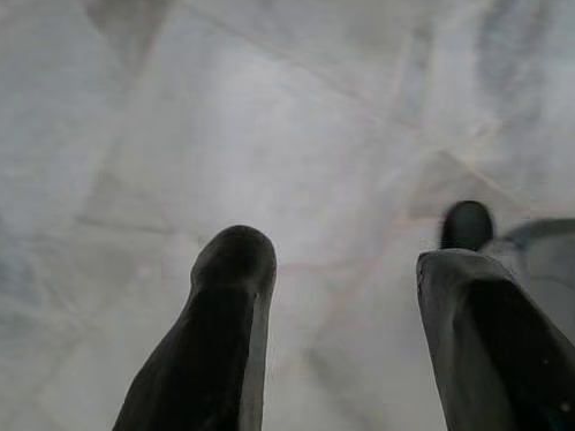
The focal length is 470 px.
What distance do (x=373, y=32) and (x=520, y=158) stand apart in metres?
0.242

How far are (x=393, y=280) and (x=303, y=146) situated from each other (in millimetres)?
211

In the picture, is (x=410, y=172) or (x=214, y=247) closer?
(x=214, y=247)

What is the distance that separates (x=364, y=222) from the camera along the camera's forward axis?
23.85 inches

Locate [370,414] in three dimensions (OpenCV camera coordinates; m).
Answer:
(0.114, 0.273, 0.624)

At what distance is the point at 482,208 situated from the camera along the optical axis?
1.871 ft

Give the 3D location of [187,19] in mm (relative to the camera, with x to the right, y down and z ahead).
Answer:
(-133, -262, 643)

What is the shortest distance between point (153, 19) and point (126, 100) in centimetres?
11.6

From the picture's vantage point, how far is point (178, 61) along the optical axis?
0.649 m

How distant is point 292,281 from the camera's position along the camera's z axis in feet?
2.063

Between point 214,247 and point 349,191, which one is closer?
point 214,247

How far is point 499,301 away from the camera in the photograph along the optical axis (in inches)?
2.71

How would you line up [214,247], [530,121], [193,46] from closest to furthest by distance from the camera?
[214,247] < [530,121] < [193,46]

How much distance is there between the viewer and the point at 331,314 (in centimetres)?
62.1

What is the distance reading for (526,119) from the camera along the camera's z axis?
1.866 ft

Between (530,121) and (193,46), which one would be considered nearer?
(530,121)

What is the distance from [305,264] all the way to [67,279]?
35.8cm

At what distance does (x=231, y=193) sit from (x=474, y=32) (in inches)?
14.56

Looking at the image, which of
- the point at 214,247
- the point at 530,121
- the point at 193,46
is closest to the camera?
the point at 214,247

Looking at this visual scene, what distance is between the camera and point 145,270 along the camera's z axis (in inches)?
26.51

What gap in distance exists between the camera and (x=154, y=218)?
667 mm

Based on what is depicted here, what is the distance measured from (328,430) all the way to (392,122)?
0.427m

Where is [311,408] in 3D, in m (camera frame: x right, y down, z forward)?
(0.034, 0.269, 0.638)
